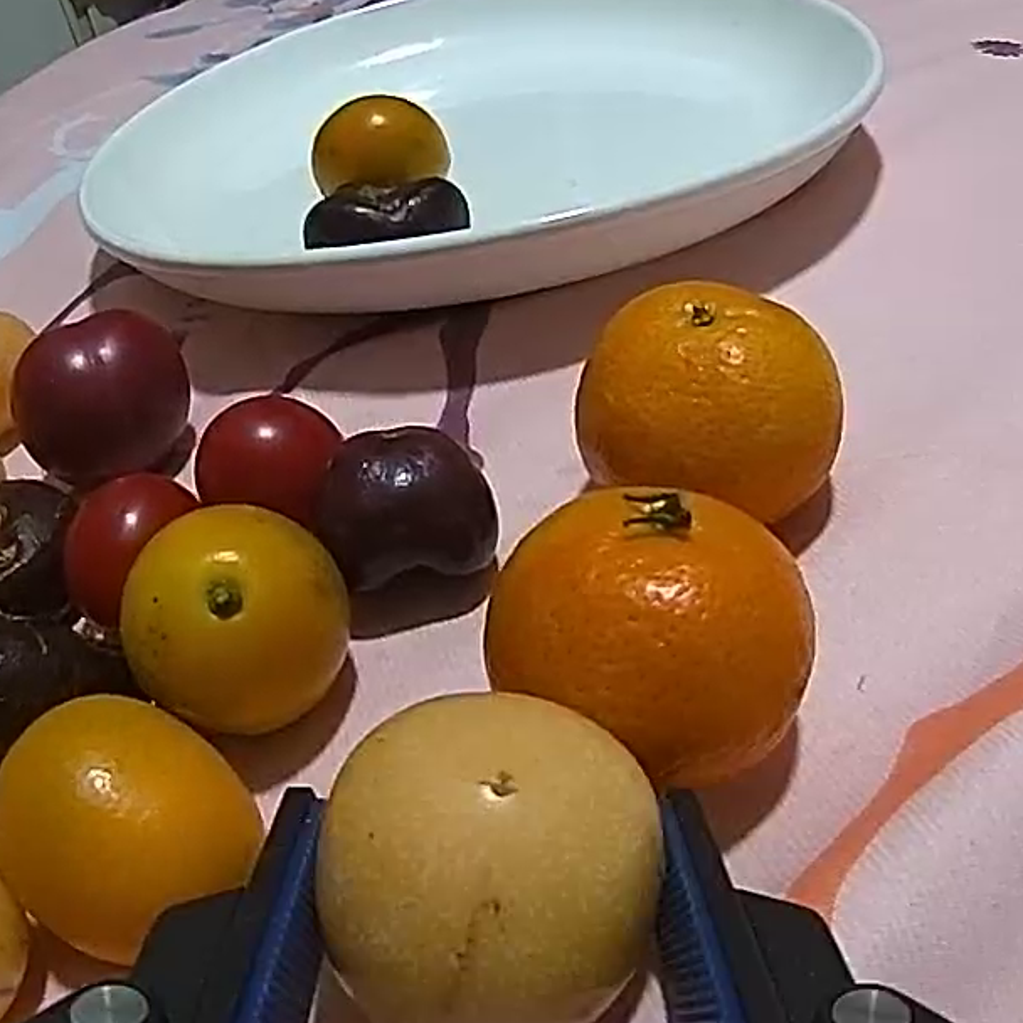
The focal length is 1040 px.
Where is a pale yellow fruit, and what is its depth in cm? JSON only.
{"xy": [488, 872], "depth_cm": 9.6}
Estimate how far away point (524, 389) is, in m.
0.23
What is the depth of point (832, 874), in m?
0.12
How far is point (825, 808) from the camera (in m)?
0.14
